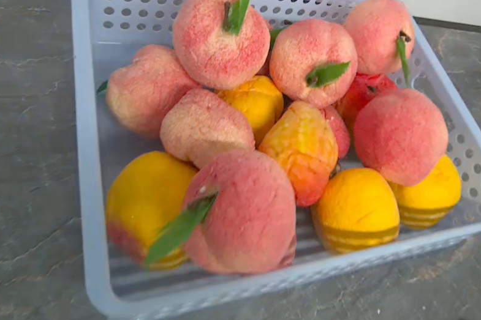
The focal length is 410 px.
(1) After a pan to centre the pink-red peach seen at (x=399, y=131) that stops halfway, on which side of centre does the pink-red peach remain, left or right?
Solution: right
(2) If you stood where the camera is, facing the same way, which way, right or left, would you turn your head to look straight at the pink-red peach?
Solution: right
